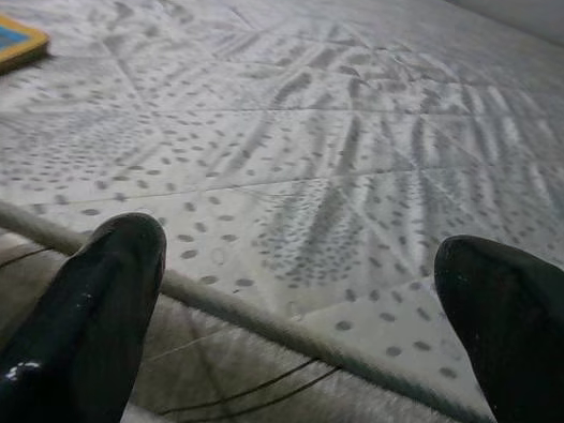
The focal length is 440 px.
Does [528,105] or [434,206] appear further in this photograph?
[528,105]

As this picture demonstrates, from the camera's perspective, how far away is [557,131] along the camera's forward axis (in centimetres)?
58.0

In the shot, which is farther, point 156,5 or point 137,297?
point 156,5

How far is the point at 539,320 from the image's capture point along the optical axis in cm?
6.6

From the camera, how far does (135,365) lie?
8.4 centimetres

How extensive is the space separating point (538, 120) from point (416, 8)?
0.52m

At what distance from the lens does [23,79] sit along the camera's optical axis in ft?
1.01

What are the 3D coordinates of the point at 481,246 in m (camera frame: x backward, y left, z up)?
(-0.088, -0.041, -0.007)

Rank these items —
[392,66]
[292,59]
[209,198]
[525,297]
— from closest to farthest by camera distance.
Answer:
[525,297], [209,198], [292,59], [392,66]

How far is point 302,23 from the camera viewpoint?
623 millimetres

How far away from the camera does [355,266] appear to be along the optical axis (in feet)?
0.81

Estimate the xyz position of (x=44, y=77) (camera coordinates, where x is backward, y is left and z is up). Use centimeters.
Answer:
(-31.6, 17.4, 9.8)

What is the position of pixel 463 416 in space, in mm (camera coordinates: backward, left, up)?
(-195, -82, -93)

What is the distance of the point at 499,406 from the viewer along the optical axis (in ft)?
0.25

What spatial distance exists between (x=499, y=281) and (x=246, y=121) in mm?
289

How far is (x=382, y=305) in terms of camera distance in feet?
0.76

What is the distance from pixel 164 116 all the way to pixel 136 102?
2.6cm

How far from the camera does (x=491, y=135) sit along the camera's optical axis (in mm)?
485

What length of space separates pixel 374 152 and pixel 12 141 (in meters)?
0.26

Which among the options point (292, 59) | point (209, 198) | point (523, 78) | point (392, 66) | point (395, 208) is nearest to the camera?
point (209, 198)

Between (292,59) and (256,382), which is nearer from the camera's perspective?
(256,382)

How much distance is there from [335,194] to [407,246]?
60 mm

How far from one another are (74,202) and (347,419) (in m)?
0.17
